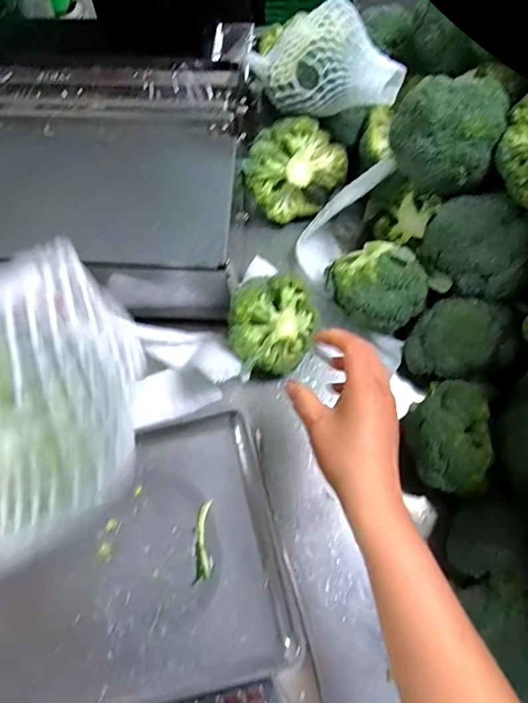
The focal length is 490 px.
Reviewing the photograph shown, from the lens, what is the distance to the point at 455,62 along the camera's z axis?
589 millimetres

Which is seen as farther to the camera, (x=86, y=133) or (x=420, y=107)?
(x=86, y=133)

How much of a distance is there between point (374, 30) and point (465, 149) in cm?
34.1

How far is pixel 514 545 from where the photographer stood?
0.460 metres

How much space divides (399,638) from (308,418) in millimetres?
158

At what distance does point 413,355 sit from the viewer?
1.937 feet

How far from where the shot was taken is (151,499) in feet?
1.598

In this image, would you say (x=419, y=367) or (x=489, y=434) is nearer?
(x=489, y=434)

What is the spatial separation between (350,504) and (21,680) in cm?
34.6

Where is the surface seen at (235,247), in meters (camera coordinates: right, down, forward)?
(-0.040, -0.143, 0.670)

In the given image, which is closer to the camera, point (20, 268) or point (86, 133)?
point (20, 268)

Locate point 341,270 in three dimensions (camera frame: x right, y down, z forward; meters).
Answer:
(0.092, -0.097, 0.580)

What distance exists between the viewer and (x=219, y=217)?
0.514 meters

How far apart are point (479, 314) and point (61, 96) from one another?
541 mm

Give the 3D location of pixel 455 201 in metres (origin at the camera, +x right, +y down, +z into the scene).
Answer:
(0.213, -0.167, 0.540)

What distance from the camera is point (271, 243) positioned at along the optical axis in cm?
69.2

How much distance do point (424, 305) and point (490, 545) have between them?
27.0 cm

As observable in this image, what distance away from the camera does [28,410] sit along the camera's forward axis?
0.235 meters

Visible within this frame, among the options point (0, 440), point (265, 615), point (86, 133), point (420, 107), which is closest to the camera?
point (0, 440)

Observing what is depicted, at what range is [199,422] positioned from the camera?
1.664 feet

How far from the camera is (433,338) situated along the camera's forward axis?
56.8 cm

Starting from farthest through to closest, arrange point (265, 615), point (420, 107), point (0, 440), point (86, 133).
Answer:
point (86, 133)
point (420, 107)
point (265, 615)
point (0, 440)

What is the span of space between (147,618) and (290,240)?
0.497 meters
